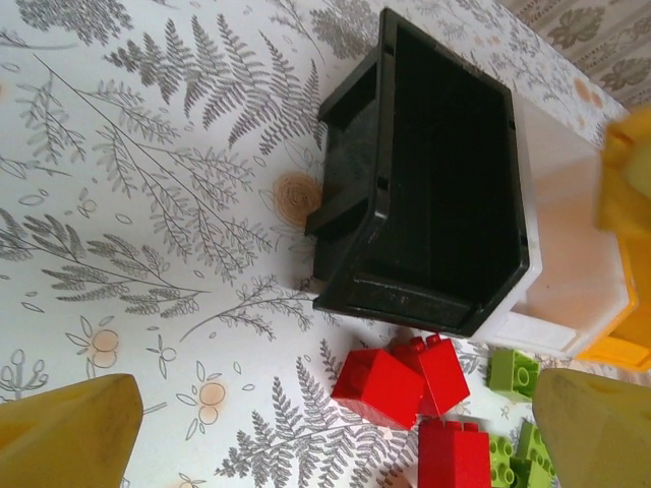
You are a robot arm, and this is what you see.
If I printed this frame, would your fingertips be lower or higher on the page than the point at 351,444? higher
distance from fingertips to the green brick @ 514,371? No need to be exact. 26 cm
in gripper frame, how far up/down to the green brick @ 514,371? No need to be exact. down 15 cm
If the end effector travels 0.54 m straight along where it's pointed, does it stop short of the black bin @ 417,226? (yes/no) no
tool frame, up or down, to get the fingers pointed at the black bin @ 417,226 down
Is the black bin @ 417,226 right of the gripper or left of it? right
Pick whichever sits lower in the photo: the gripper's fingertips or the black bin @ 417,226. the gripper's fingertips
